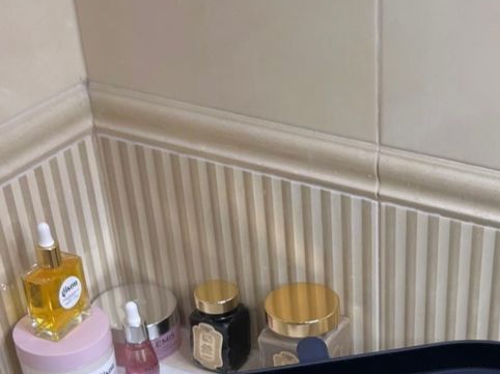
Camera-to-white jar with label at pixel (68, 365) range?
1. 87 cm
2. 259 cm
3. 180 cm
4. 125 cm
4
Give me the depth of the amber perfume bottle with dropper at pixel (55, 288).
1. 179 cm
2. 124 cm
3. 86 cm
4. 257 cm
2
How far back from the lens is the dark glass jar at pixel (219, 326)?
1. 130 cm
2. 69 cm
1
